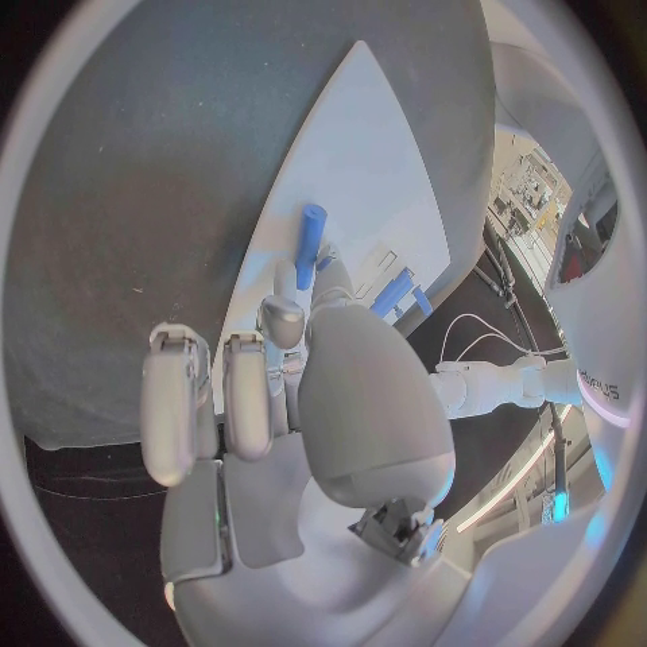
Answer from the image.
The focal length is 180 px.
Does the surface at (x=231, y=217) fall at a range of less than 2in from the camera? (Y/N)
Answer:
N
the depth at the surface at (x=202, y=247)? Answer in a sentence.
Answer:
I'd estimate 3in.
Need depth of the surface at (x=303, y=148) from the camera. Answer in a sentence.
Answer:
The depth is 3in.
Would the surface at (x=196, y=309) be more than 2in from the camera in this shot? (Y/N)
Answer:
Y
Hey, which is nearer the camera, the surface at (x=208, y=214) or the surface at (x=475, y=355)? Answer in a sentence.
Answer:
The surface at (x=208, y=214) is closer.
